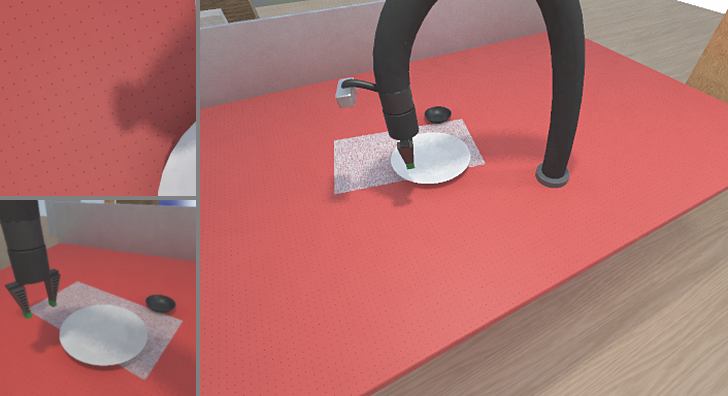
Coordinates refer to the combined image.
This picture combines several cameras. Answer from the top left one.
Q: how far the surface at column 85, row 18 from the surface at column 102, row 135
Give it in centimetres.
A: Best guess: 11.7 cm.
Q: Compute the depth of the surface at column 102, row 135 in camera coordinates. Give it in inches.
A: Depth: 11.7 in.
